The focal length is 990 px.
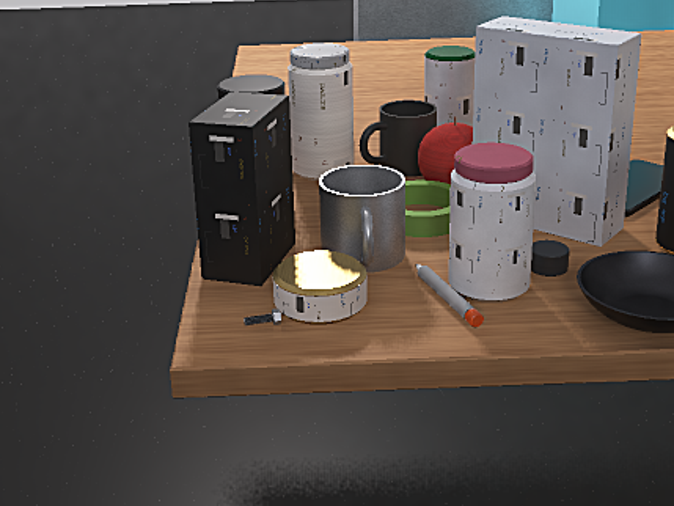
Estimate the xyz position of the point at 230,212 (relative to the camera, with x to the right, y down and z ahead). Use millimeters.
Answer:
(-100, -37, 916)

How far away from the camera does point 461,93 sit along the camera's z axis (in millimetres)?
1237

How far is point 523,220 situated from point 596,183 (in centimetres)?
14.7

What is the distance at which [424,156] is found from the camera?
111.3cm

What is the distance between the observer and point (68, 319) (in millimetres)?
2173

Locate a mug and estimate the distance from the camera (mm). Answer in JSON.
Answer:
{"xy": [399, 134], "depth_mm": 1167}

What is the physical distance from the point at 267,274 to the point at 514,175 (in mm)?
258

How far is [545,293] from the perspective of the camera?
91.8cm

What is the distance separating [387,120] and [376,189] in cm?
18.7

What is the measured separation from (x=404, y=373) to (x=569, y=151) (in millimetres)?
309

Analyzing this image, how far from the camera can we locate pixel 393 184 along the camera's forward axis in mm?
991

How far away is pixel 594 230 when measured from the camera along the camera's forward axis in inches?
39.33

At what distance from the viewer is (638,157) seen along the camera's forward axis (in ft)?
4.027

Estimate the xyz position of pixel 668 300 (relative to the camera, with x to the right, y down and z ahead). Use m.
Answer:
(0.295, 0.042, 0.892)

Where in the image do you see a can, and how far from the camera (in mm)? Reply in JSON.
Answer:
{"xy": [319, 286], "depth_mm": 863}

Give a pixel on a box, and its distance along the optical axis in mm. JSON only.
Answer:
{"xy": [244, 186], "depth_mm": 899}

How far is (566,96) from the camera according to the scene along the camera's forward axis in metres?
0.963
